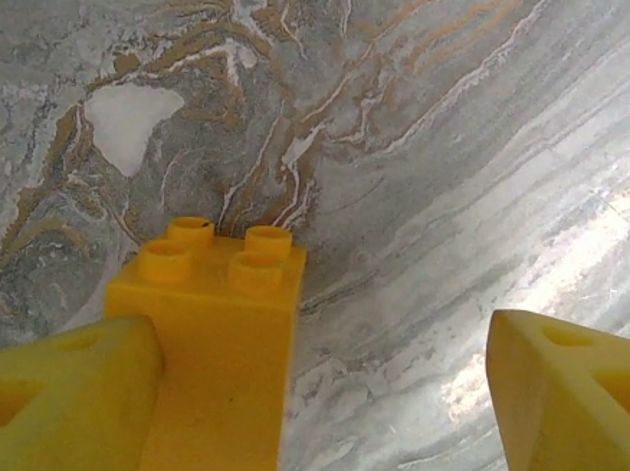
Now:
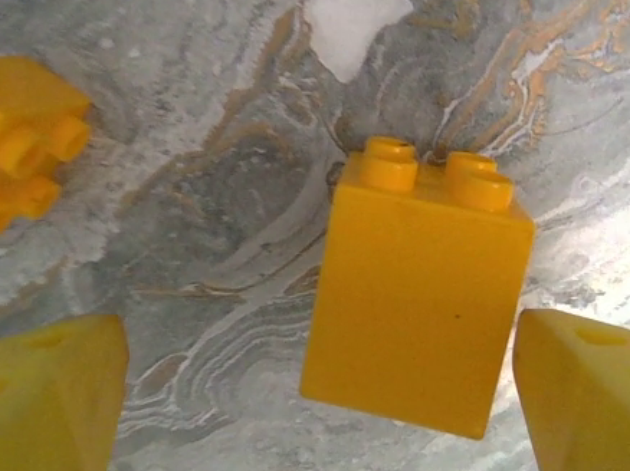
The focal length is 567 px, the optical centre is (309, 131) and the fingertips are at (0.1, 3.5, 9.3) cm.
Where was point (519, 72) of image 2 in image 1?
[289, 157]
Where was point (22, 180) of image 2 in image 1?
out of view
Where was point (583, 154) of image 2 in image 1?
[356, 229]
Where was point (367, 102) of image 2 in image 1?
[152, 194]
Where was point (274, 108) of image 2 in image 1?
[65, 204]
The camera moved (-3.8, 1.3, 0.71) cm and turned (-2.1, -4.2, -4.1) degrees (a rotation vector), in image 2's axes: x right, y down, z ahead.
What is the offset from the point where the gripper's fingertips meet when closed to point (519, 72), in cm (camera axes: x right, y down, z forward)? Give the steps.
In image 1: (289, 157)
Lens distortion: small
Corrected for the turn = (289, 157) rotated by (2.1, 4.2, 4.1) degrees = (329, 136)
Shift in x = 329 - 519 = -190 px
Pixels from centre = 329 - 309 = 20 px
Depth = (focal length * move right - pixels from centre * move ahead) / shift = (567 * (-3.8) - 20 * 0.71) / (-190) = (-2154.6 - 14.2) / (-190) = -2168.8 / (-190) = 11.4 cm
Right of the camera = (x - centre x) * depth / focal length = (519 - 309) * 11.4 / 567 = 4.2 cm
Down from the camera = (y - centre y) * depth / focal length = (72 - 131) * 11.4 / 567 = -1.2 cm
Offset = (right, down, depth) - fingertips = (4.2, -1.2, 11.4) - (0.1, 3.5, 9.3) = (4.1, -4.7, 2.1) cm
Between the fingers? no
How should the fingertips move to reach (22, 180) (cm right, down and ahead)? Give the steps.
In image 1: out of view, so can't triangulate
Depth by eye ≈ 11.6 cm
Right of the camera = (x - centre x) * depth / focal length = (22 - 309) * 11.6 / 567 = -5.9 cm
Down from the camera = (y - centre y) * depth / focal length = (180 - 131) * 11.6 / 567 = 1.0 cm
Offset = (right, down, depth) - fingertips = (-5.9, 1.0, 11.6) - (0.1, 3.5, 9.3) = (-6.0, -2.5, 2.3) cm
Between the fingers? no
